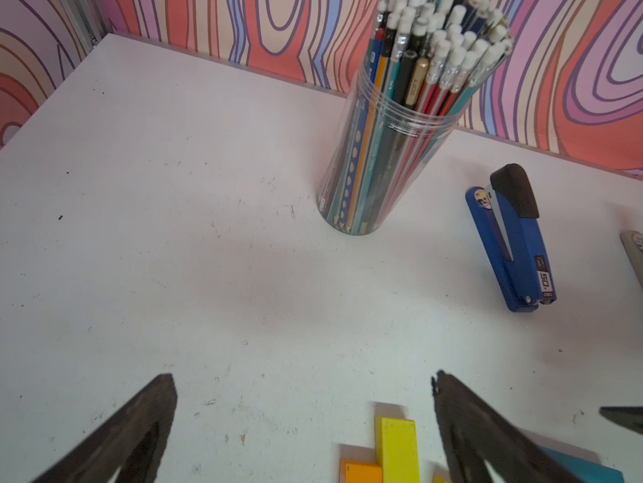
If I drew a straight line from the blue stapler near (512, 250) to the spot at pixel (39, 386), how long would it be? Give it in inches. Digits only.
17.2
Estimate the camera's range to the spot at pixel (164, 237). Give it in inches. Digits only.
9.8
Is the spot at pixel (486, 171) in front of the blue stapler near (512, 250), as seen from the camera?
Nope
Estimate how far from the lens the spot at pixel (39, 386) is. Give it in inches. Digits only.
7.1
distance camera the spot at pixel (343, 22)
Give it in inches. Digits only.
14.2
